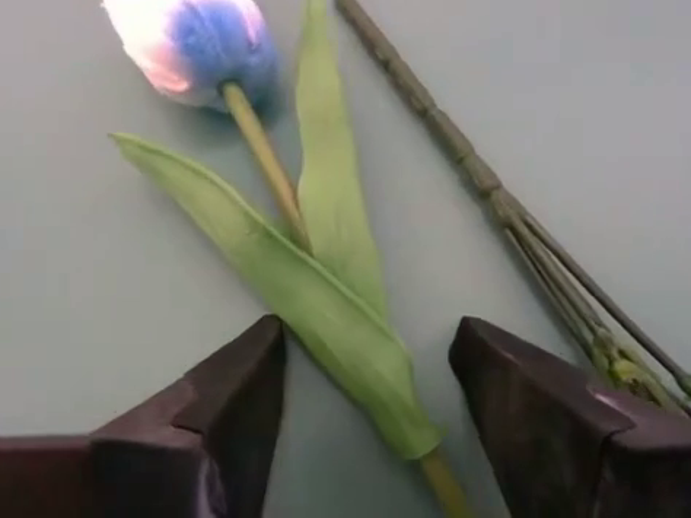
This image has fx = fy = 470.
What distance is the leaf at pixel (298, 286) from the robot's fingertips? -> 23 mm
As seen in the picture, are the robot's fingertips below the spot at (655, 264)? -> yes
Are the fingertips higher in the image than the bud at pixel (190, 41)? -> no
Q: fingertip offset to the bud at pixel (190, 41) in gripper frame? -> 41 mm to the left, then 65 mm up, then 16 mm forward
